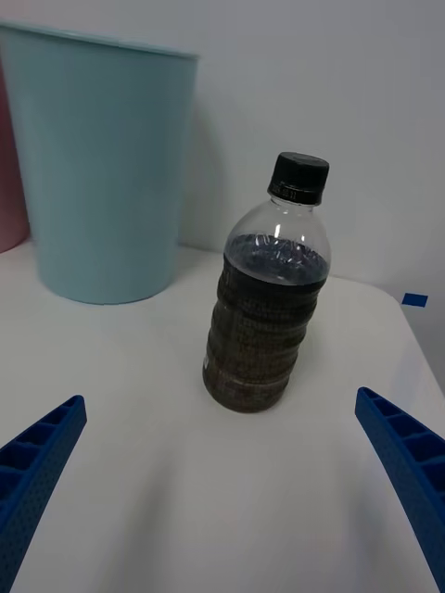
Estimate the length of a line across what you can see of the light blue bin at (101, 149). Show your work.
True size ≈ 22.0 cm
Edges: (69, 297), (99, 38)
Apparent size = √((99 − 69)² + (297 − 38)²) = 261 px
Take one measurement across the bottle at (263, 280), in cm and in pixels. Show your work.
True size ≈ 6.3 cm
Edges: (222, 273), (318, 291)
Apparent size = √((318 − 222)² + (291 − 273)²) = 98 px
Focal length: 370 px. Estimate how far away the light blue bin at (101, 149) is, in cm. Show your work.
Distance = focal length × true size ÷ apparent size = 370 × 22.0 ÷ 261 = 31.2 cm
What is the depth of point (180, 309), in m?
0.38
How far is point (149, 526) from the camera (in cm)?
20.3
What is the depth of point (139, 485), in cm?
22.2
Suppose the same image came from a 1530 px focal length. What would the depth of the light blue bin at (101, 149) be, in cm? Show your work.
Distance = focal length × true size ÷ apparent size = 1530 × 22.0 ÷ 261 = 129.0 cm
